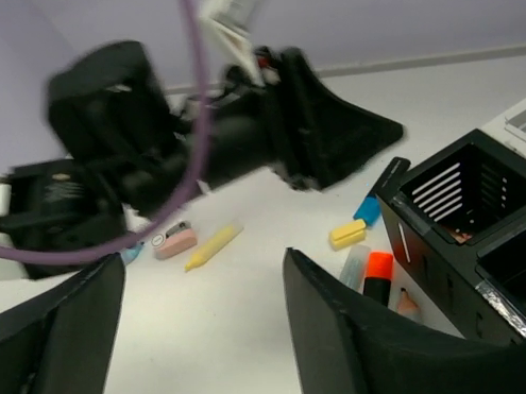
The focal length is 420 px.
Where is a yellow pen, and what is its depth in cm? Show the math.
Location: (223, 237)
Opposite edges: (185, 271), (238, 223)
Size in the image = √((238 - 185)² + (271 - 223)²) = 72 px
Real size ≈ 10.0 cm
Distance = focal length · real size / size in the image = 420 · 10.0 / 72 = 58.3 cm
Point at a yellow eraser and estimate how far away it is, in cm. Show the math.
Location: (351, 234)
Opposite edges: (330, 243), (366, 227)
Size in the image = √((366 - 330)² + (243 - 227)²) = 39 px
Real size ≈ 4.6 cm
Distance = focal length · real size / size in the image = 420 · 4.6 / 39 = 49.5 cm
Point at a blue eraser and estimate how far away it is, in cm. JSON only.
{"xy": [368, 212], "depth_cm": 50.4}
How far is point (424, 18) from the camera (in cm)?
60.8
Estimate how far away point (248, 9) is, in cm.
25.4
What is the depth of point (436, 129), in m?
0.548
